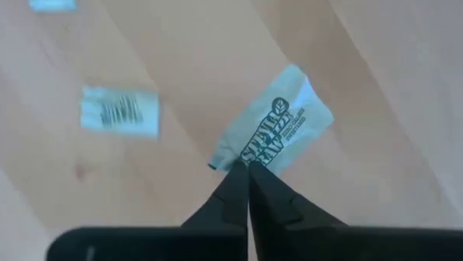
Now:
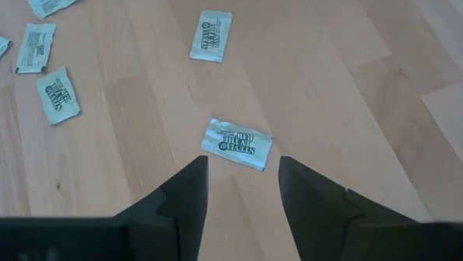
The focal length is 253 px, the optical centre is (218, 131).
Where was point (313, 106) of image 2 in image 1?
[202, 45]
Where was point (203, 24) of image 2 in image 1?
out of view
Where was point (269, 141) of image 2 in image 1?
[156, 101]
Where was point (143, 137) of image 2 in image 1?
[11, 129]
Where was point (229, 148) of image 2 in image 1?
[113, 120]
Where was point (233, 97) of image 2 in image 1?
[102, 54]
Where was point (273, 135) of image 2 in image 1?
[159, 92]
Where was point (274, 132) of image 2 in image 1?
[161, 89]
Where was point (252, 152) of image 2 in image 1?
[140, 119]
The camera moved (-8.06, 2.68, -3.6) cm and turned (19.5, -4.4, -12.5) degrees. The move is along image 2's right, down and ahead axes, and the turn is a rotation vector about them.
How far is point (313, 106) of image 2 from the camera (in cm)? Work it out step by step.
In image 1: (202, 45)
Lens distortion: small
Without the rotation = (202, 45) rotated by (-19.5, 4.4, 12.5) degrees = (231, 134)
Shift in x = 231 - 313 = -82 px
Pixels from centre = 231 - 218 = 13 px
Depth = (focal length * move right - pixels from centre * move ahead) / shift = (253 * (-8.06) - 13 * (-3.6)) / (-82) = (-2039.18 - (-46.8)) / (-82) = -1992.38 / (-82) = 24.3 cm
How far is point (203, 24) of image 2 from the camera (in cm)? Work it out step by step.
In image 1: out of view, so can't triangulate
Depth by eye: about 27.2 cm
